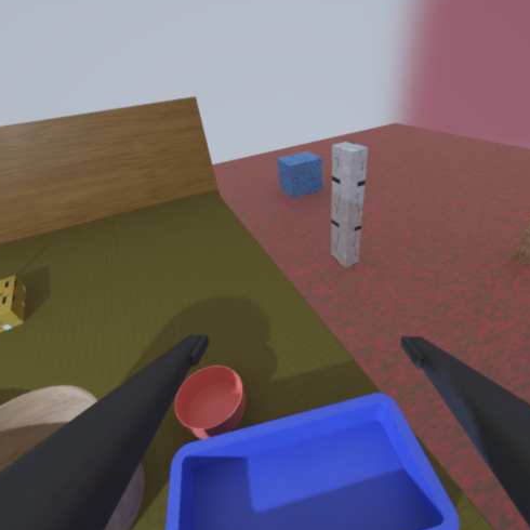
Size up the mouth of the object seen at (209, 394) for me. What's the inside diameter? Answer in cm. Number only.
6.8

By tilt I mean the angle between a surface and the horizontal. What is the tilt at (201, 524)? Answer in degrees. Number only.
0

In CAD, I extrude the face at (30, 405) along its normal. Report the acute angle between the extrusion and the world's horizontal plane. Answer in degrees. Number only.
4

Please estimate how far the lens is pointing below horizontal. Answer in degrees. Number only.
35

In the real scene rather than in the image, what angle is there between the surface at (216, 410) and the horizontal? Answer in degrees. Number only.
0

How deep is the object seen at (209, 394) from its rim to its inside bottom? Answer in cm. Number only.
2.8

